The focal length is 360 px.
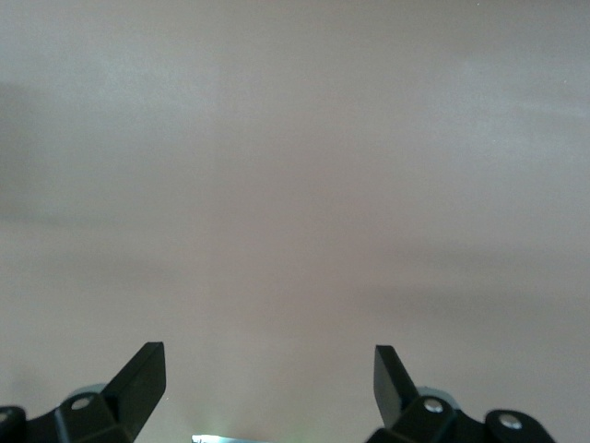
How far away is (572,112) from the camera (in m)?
0.525

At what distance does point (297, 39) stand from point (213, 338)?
49.7 centimetres

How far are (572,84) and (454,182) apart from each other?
0.704ft

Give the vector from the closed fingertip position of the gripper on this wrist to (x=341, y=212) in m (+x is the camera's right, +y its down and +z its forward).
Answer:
(0.080, -0.076, 0.401)

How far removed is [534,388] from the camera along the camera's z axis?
611 millimetres

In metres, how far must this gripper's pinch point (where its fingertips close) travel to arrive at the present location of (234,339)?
0.479

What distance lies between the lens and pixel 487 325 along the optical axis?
0.592m

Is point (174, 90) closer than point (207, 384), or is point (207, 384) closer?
point (174, 90)

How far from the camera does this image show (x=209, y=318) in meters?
0.605

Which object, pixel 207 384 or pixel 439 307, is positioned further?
pixel 207 384

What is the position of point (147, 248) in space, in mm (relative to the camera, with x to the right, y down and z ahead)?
(-247, 42, 585)

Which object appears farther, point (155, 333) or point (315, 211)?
point (155, 333)

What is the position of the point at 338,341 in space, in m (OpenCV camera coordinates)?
(0.070, 0.201, 0.606)

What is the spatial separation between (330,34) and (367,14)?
59mm

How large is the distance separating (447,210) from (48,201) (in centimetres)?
64.1

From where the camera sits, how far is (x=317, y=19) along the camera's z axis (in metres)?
0.511

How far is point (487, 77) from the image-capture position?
20.44 inches

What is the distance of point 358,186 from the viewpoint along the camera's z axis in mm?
556

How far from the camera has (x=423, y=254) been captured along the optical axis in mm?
573

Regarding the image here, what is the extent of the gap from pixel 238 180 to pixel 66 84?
0.979 ft

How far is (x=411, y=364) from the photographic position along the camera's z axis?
61.0 centimetres

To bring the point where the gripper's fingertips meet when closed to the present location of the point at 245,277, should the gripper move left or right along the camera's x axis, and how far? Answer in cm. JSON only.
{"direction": "left", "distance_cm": 7.4}

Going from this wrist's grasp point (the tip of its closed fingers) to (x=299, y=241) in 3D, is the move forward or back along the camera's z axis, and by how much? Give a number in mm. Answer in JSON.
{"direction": "forward", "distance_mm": 411}

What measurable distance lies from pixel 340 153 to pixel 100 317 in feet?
1.613

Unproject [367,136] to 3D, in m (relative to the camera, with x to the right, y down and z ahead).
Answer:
(0.106, -0.132, 0.541)
